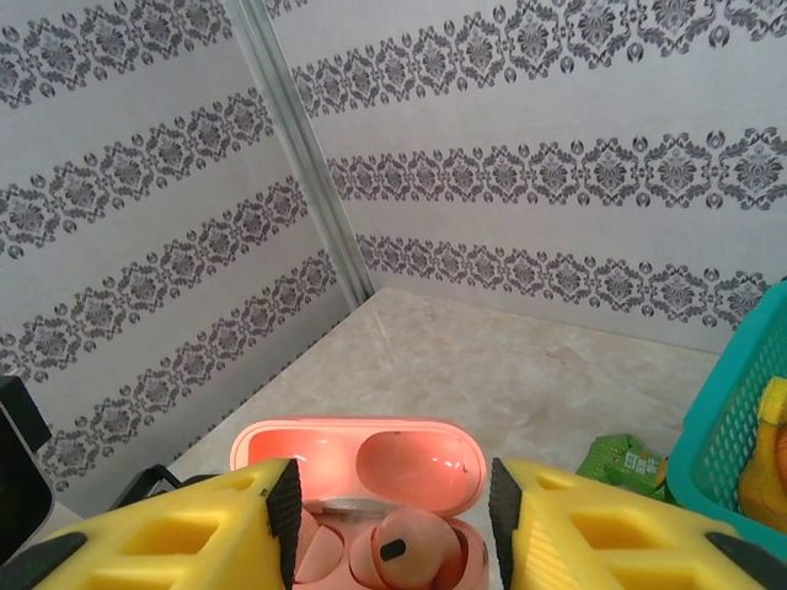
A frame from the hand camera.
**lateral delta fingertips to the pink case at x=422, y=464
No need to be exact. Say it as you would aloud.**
Six millimetres to the right.

